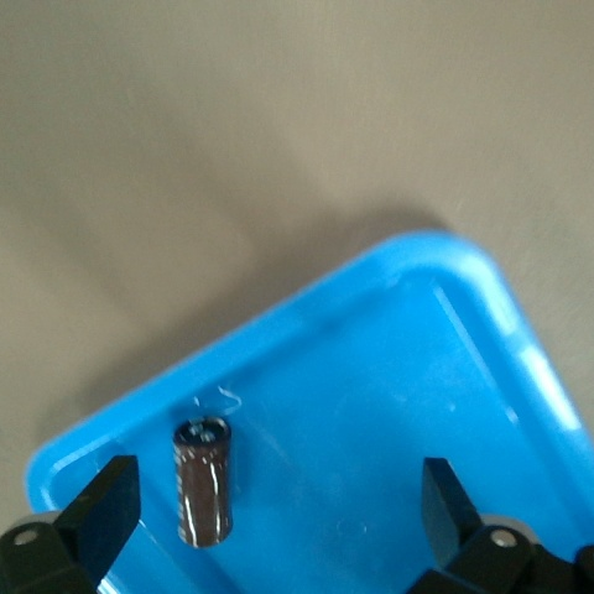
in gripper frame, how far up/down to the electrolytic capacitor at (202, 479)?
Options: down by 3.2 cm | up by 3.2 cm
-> down by 3.2 cm
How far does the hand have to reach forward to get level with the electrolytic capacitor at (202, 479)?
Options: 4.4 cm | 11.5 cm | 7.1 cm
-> 7.1 cm
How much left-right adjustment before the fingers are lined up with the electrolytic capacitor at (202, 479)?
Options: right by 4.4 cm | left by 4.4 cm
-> left by 4.4 cm
